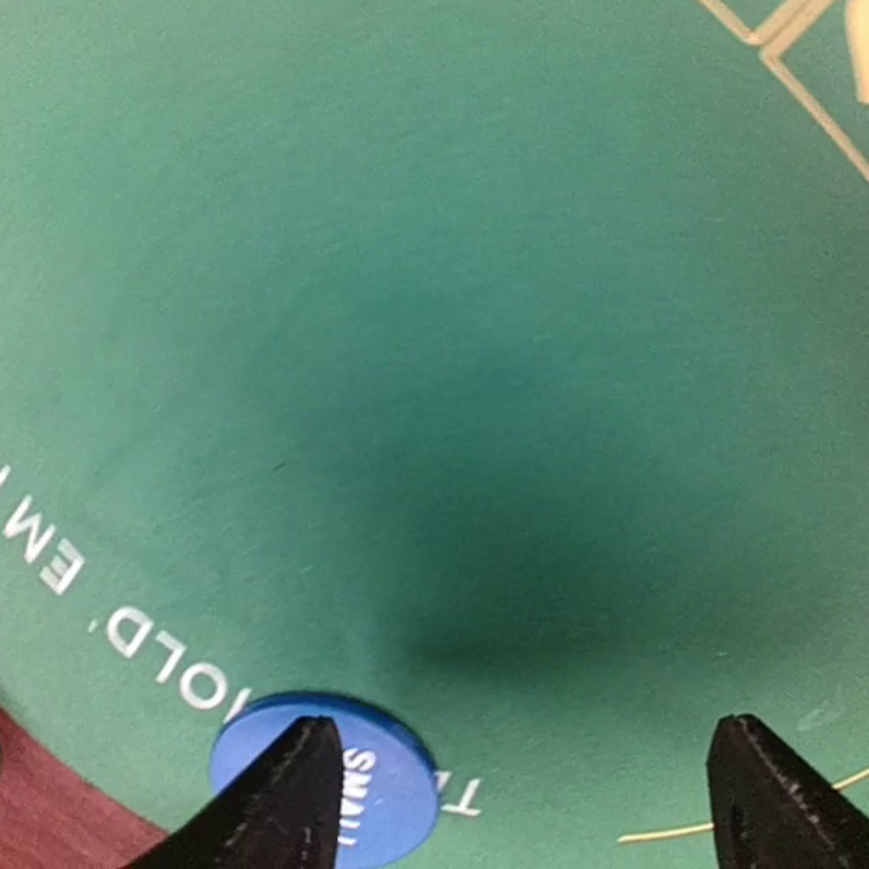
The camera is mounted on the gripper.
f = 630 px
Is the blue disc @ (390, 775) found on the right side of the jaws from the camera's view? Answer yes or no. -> no
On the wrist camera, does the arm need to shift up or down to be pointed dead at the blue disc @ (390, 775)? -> down
